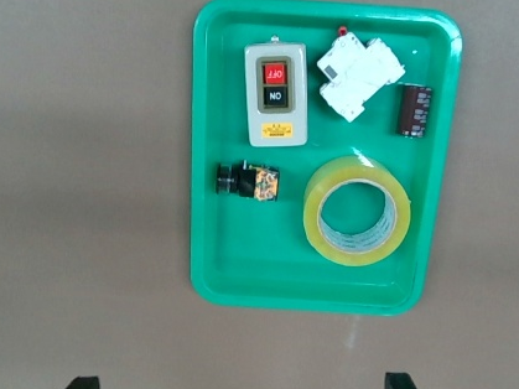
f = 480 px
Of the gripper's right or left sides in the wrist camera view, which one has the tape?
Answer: right
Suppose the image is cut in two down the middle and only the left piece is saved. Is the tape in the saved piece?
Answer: no
